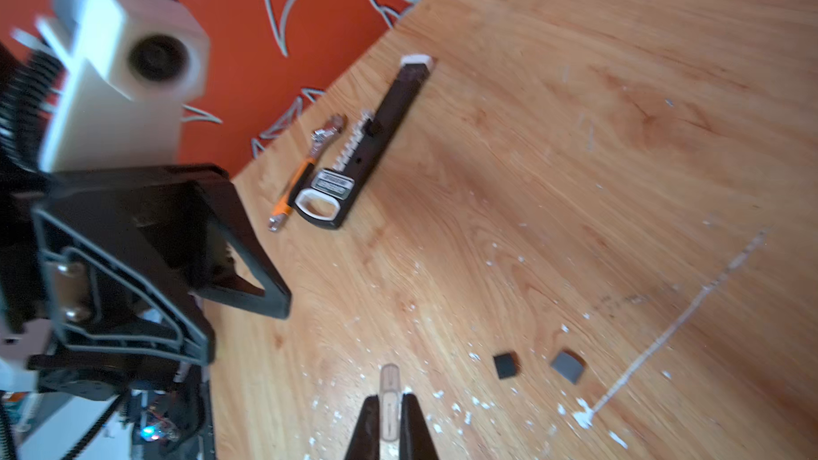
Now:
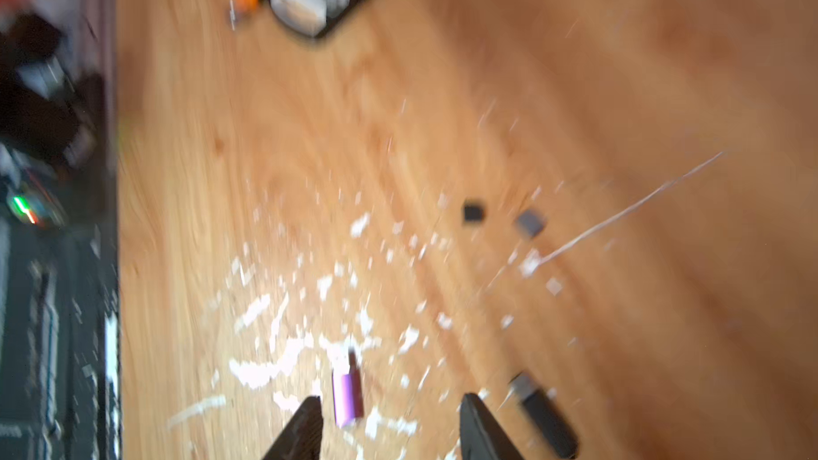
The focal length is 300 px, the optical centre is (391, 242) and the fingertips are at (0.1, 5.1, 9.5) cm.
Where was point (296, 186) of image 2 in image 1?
[342, 367]
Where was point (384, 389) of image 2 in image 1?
out of view
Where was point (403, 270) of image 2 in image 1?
[454, 443]
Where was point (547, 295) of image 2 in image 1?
[614, 453]
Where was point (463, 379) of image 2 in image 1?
out of view
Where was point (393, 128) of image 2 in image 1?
[413, 291]
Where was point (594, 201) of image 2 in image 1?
[630, 325]
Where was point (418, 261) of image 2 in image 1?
[466, 431]
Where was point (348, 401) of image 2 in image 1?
out of view
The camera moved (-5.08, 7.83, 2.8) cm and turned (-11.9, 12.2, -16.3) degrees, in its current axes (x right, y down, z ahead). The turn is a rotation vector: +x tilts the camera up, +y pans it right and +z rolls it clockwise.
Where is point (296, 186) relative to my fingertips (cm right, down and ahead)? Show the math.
Same point in image 1: (342, 367)
Lens distortion: small, but non-square pixels can throw off triangulation
Depth by eye ≈ 28.3 cm
Right of the camera ≈ -9.0 cm
Down from the camera ≈ -4.8 cm
From the fingertips = (right, down, depth) - fingertips = (-9.0, -4.8, 28.3) - (0.1, 5.1, 9.5) = (-9.1, -9.9, 18.8) cm
Between the fingers? no
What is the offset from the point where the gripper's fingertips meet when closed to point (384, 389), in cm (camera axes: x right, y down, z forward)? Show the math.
Same point in image 1: out of view, so can't triangulate
Depth by eye ≈ 22.0 cm
Right of the camera ≈ -0.5 cm
Down from the camera ≈ 10.1 cm
From the fingertips = (right, down, depth) - fingertips = (-0.5, 10.1, 22.0) - (0.1, 5.1, 9.5) = (-0.6, 5.0, 12.5) cm
Between the fingers? no
